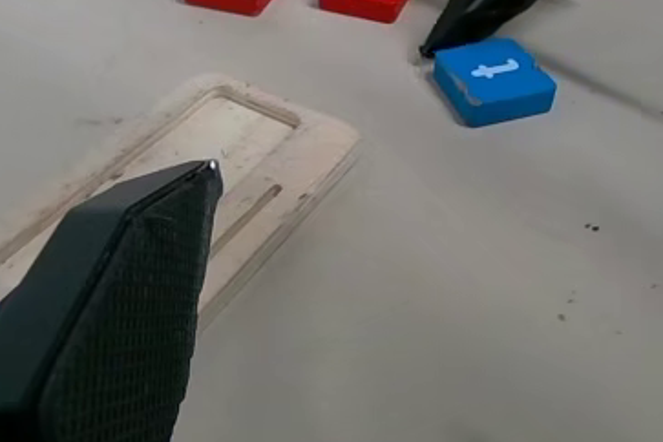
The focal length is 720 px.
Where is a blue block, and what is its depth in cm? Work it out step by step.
Pixel: (494, 84)
Opposite edges: (443, 92), (541, 71)
Span in the image = √((541 − 443)² + (92 − 71)²) = 100 px
Real span ≈ 3.2 cm
Distance from the camera = focal length × real span / span in the image = 720 × 3.2 / 100 = 23.0 cm
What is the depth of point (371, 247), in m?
0.183
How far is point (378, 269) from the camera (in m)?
0.177
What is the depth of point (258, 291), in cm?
16.9
